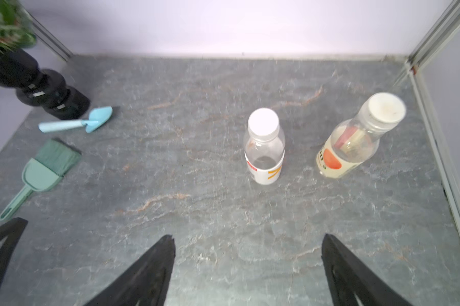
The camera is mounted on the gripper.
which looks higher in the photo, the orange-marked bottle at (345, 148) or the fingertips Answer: The orange-marked bottle at (345, 148).
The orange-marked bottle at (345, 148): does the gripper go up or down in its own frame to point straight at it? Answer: Down.
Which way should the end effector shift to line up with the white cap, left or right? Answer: Right.
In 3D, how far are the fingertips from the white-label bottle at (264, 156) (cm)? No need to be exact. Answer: 16 cm.
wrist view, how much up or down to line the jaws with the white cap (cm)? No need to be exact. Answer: Up 4 cm.
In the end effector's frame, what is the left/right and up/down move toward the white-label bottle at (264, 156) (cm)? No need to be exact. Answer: Right 2 cm and down 3 cm.
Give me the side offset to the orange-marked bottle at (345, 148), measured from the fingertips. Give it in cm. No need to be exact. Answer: Right 15 cm.
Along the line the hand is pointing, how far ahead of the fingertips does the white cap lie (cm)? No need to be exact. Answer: 13 cm.
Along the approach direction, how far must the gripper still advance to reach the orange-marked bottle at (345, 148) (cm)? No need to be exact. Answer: 17 cm.
